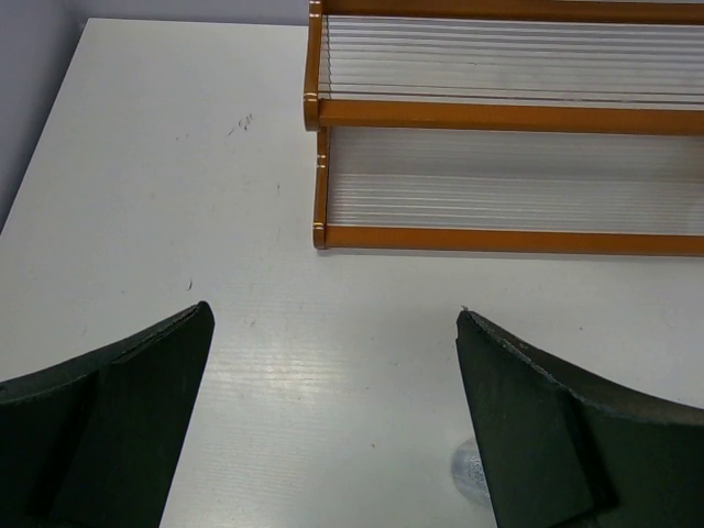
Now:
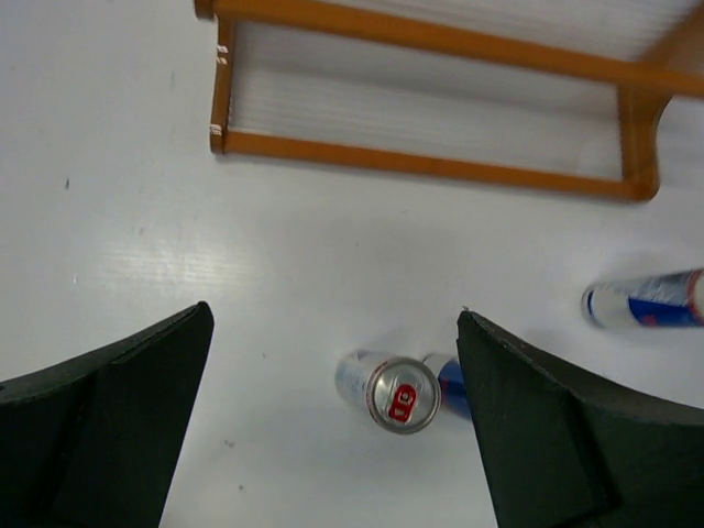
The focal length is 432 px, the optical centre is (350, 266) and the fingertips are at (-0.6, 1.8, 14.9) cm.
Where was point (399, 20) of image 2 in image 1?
[483, 107]
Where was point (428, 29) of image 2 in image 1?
[511, 110]
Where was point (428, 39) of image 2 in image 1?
[513, 118]
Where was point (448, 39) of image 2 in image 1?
[532, 116]
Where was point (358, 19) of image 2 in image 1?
[444, 111]
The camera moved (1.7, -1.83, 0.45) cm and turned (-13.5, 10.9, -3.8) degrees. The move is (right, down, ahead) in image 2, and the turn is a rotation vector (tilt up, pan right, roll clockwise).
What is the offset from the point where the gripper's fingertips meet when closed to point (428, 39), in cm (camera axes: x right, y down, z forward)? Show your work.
Same point in image 1: (513, 118)
Lens distortion: small, but the point shifts too little to triangulate reliably
Depth ≈ 31.0 cm
Right of the camera ≈ 5.7 cm
Down from the camera ≈ -16.5 cm
From the fingertips = (right, down, depth) - fingertips = (5.7, -16.5, 31.0) - (-0.6, 1.8, 14.9) = (6.3, -18.3, 16.1) cm
Is that point where the fingertips would close? no
